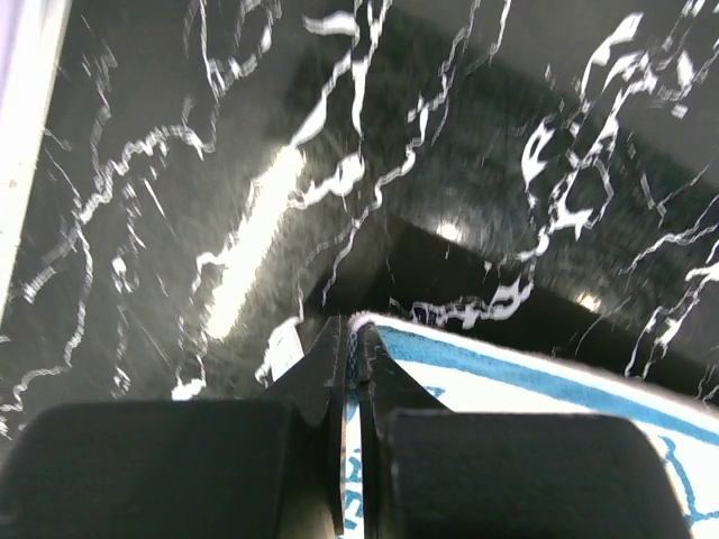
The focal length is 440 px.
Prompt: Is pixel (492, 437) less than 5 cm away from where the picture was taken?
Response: Yes

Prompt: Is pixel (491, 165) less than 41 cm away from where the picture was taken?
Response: Yes

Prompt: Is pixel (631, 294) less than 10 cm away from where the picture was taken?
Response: No

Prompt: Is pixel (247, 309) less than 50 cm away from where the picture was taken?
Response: Yes

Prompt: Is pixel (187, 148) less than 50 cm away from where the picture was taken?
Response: Yes

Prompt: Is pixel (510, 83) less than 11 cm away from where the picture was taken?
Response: No

